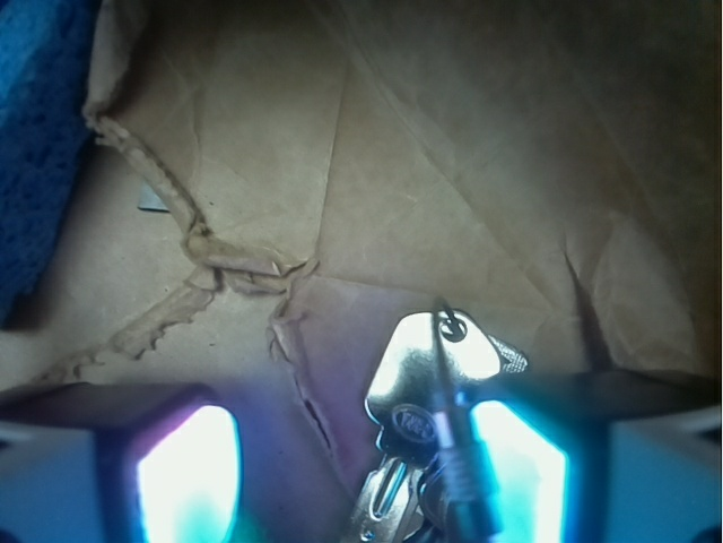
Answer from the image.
What depth would a depth sensor at the camera report for point column 111, row 39?
A. 8.5 cm
B. 6.0 cm
-> B
Point column 353, row 200 — depth?
A. 3.8 cm
B. 8.1 cm
-> B
Could you tell me how far apart point column 111, row 39 and point column 229, row 18 really are?
A. 2.8 cm
B. 5.4 cm
C. 10.2 cm
D. 1.5 cm
-> A
Please determine how far apart point column 491, row 62 and point column 410, row 511 are.
A. 9.3 cm
B. 20.0 cm
-> A
Find the distance between point column 410, row 511 and the camera.
A. 7.2 cm
B. 4.5 cm
-> A
How far is point column 373, row 86 located from point column 462, row 222?
A. 1.9 cm
B. 12.8 cm
C. 6.8 cm
D. 3.6 cm
-> D
Range to point column 229, row 18?
A. 7.8 cm
B. 13.1 cm
-> A
From this vantage point, how far off is point column 491, row 62?
A. 18.6 cm
B. 4.8 cm
C. 11.9 cm
D. 7.6 cm
-> D
